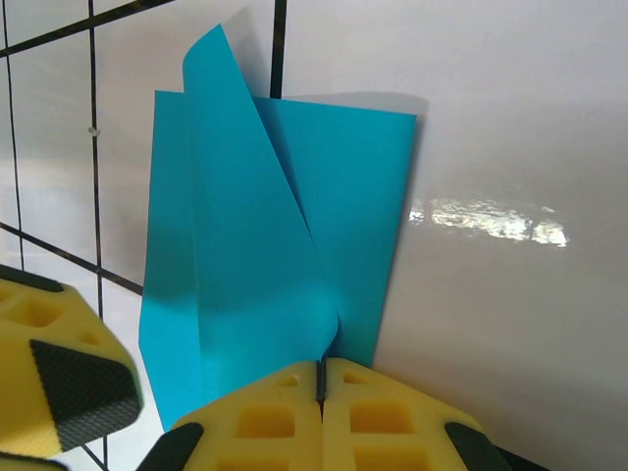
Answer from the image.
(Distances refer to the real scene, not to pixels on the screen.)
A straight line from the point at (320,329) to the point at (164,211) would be 7.2 cm long.
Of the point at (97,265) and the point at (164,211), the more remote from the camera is the point at (97,265).
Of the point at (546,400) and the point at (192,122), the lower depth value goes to the point at (546,400).
